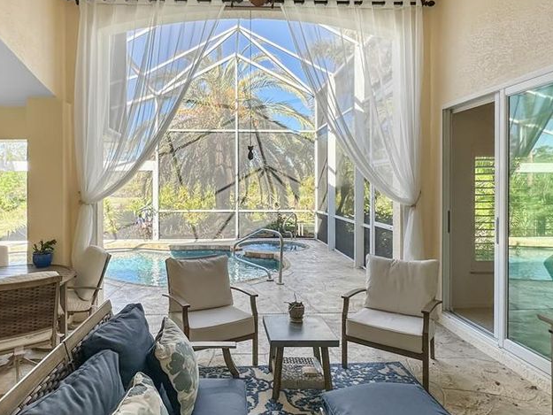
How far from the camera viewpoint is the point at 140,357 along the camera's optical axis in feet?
5.60

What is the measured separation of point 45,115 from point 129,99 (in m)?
0.88

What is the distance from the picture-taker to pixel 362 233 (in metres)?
7.09

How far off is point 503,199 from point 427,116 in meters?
1.42

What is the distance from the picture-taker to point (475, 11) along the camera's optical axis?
4.13 metres

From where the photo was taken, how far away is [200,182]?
8820 mm

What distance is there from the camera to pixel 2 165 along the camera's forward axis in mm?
7368

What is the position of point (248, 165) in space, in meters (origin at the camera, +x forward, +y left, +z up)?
(9.07, 0.64, 0.87)

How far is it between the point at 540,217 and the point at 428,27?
8.16 ft

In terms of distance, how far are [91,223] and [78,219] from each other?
0.14 metres

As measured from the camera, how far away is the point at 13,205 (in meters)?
8.74

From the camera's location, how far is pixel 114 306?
15.6 ft

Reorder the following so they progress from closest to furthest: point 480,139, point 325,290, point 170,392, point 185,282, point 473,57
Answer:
point 170,392 < point 185,282 < point 473,57 < point 480,139 < point 325,290

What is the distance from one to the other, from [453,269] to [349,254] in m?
3.11

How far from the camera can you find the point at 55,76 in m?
4.13

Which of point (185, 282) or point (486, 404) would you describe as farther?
point (185, 282)

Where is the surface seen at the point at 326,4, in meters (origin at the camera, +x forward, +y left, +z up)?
(4.58, -0.49, 2.08)

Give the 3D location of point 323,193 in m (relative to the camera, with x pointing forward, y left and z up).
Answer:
(9.57, -0.99, 0.29)

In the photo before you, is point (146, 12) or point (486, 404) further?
point (146, 12)

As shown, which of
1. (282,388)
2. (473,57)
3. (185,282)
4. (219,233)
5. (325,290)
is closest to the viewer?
(282,388)

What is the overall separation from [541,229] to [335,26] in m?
2.71

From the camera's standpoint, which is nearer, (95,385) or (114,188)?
(95,385)

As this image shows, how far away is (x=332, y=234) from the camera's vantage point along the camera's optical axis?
899cm
